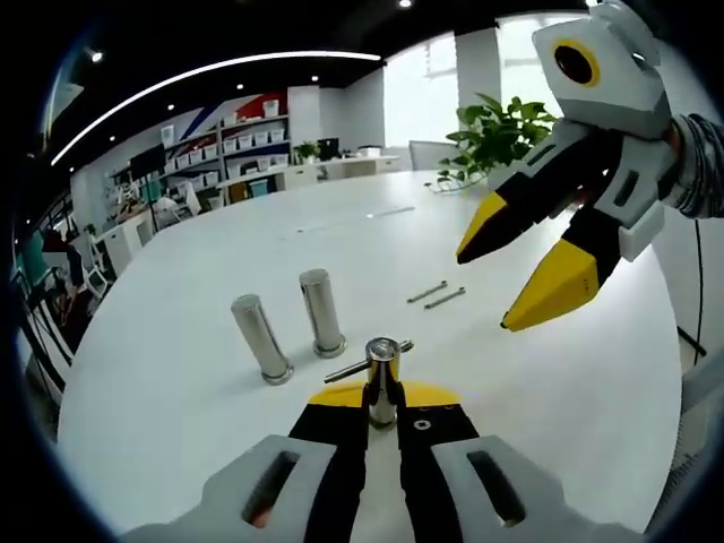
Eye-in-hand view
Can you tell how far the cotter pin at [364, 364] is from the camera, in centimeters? 9.4 cm
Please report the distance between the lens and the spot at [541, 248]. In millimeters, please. 325 mm
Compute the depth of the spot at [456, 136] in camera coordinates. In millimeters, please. 654 mm
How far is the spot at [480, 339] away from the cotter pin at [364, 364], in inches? 4.8 in
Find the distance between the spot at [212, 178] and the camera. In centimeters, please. 356.5 cm
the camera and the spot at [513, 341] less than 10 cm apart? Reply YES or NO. NO
